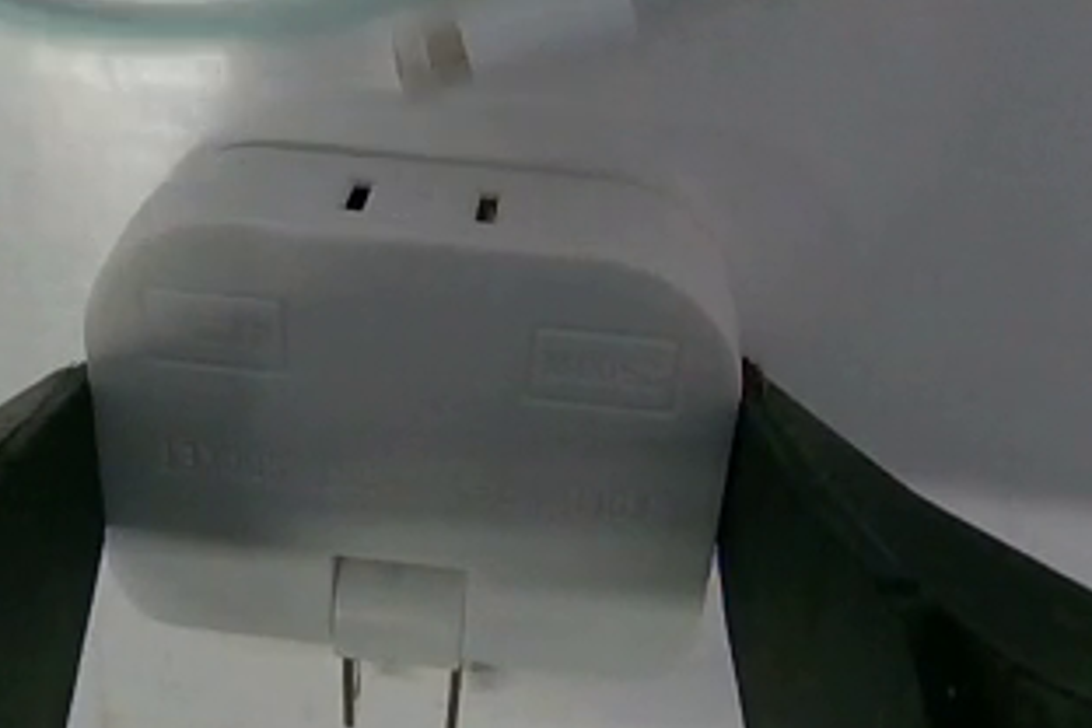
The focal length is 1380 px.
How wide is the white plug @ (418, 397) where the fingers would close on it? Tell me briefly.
A gripper closing on the white plug @ (418, 397) needs an opening of about 6.2 cm.
